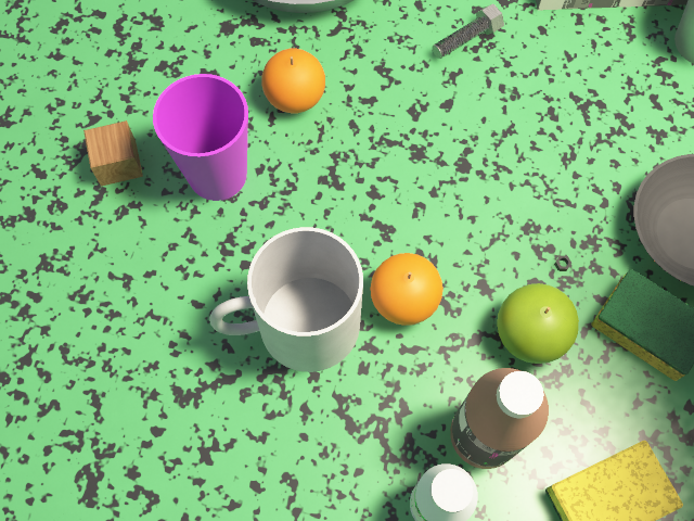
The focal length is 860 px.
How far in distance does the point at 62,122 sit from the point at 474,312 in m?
0.44

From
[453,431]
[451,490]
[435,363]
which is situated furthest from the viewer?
[435,363]

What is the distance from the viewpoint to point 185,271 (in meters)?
0.78

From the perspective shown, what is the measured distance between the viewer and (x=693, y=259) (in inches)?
30.96

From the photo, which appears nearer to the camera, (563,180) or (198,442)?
(198,442)

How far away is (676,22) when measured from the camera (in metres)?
0.89

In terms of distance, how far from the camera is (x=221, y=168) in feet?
2.42

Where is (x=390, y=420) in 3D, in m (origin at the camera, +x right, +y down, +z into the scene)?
(0.038, 0.137, 0.734)

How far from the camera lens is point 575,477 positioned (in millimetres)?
692

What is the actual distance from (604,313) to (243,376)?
1.044 feet

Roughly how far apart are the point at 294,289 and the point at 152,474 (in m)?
0.20

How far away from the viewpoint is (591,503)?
2.246 ft

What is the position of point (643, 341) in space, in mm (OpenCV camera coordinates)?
(254, 69, 733)

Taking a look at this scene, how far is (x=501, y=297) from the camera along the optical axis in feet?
2.54

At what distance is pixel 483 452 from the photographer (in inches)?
25.85

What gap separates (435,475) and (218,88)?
37.1 centimetres

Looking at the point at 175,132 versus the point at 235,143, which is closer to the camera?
the point at 235,143
